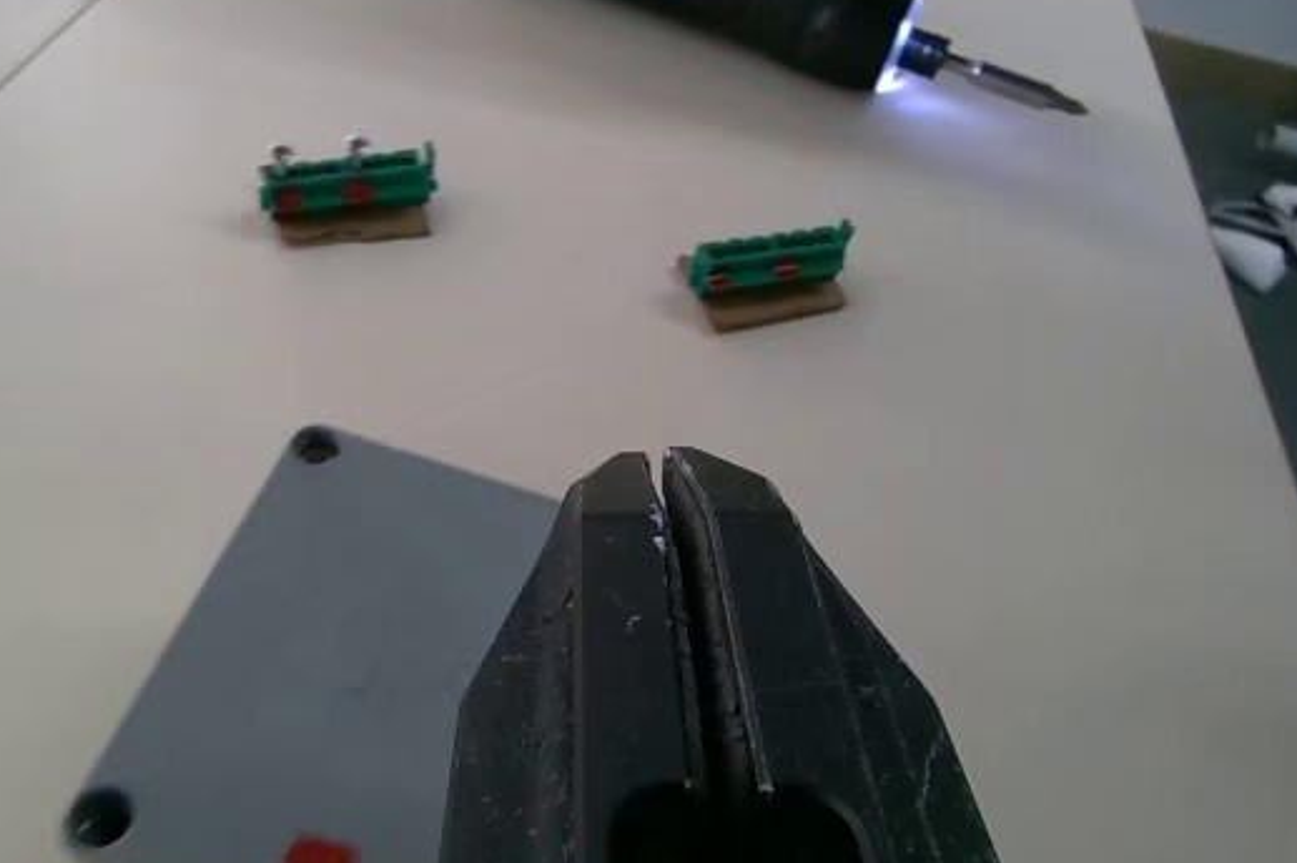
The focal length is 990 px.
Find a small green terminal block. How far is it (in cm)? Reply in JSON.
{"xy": [794, 257], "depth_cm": 28.1}
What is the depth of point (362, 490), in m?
0.165
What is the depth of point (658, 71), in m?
0.354
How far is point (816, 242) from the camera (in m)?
0.282
